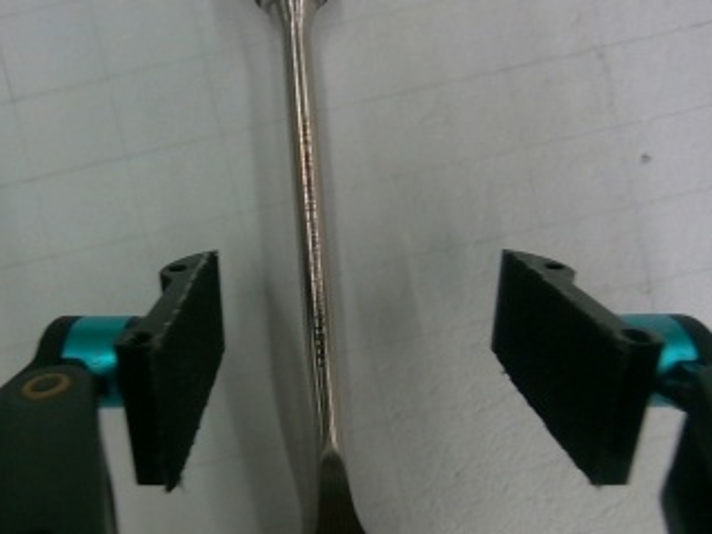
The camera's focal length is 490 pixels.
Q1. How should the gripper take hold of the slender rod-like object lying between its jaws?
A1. Close evenly across its narrow shaft.

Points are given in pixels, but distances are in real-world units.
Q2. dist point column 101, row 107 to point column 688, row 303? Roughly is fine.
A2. Roughly 0.15 m.

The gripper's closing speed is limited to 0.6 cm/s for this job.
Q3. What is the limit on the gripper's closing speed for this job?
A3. The gripper's closing speed is limited to 0.6 cm/s.

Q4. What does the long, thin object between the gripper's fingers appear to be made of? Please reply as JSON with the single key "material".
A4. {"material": "metal"}

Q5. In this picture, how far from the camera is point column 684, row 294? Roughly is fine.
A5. Roughly 0.13 m.

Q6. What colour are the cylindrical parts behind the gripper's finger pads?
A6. The cylindrical parts are teal.

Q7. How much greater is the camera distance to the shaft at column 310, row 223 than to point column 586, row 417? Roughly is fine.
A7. Roughly 0.05 m.

